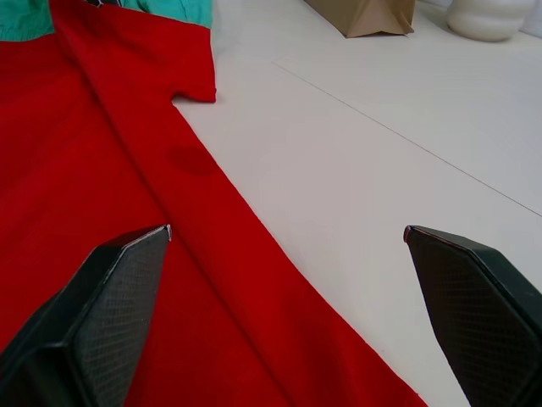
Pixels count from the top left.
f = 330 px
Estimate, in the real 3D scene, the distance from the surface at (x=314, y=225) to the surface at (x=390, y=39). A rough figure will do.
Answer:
37 cm.
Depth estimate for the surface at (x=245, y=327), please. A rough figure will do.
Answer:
15 cm.
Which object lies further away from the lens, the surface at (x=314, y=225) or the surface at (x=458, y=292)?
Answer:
The surface at (x=314, y=225).
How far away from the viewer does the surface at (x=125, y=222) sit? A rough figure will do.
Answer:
19 cm.
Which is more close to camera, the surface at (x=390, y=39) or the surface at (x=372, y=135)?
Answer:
The surface at (x=372, y=135).
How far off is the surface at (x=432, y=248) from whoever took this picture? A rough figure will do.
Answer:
9 cm.
